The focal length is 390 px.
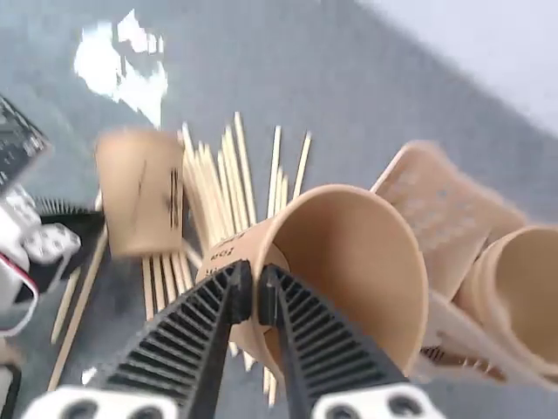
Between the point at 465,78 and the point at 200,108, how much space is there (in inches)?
12.09

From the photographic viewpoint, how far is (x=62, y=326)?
31.7 centimetres

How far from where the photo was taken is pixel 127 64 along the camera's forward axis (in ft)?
1.328

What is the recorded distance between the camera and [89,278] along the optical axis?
33.2cm

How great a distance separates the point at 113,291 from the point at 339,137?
258 millimetres

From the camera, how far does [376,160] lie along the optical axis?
406 mm

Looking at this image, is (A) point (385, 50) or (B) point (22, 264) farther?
(A) point (385, 50)

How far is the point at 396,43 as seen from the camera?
0.465 m

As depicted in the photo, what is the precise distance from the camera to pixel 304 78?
429mm

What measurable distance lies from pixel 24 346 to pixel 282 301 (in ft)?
0.967

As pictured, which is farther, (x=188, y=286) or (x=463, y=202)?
(x=188, y=286)

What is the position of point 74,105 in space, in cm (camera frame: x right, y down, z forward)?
(-20.6, -10.1, 38.3)

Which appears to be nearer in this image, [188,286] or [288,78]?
[188,286]

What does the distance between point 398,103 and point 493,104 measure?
118 millimetres

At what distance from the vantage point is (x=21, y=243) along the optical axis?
0.234 meters

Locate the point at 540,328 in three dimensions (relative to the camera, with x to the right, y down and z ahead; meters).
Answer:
(0.163, 0.076, 0.254)

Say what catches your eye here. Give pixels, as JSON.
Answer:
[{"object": "tilted paper cup", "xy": [350, 270]}]

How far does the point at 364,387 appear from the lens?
82 millimetres
